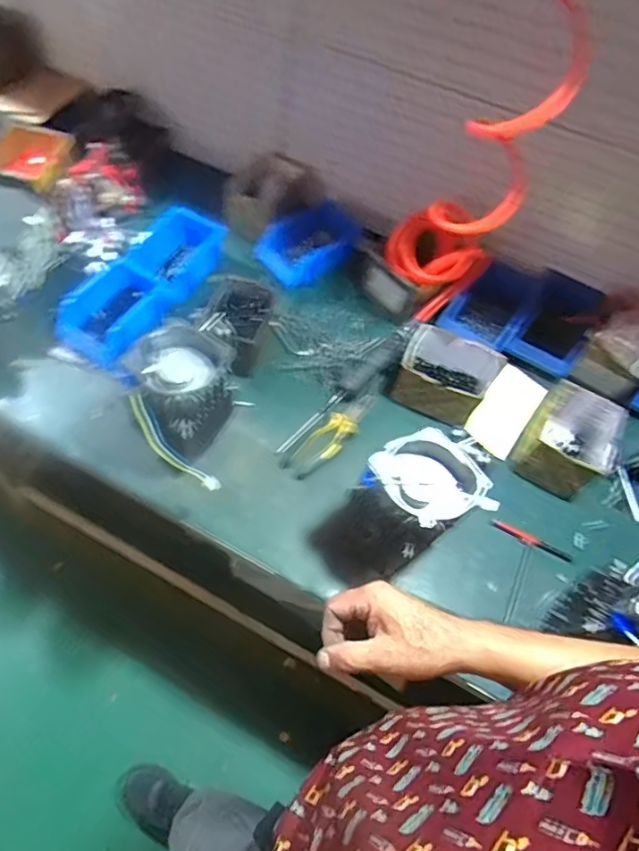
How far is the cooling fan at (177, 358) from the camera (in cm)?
72.9
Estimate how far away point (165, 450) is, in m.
0.726
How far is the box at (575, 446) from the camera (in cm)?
87.8
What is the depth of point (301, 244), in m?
1.066
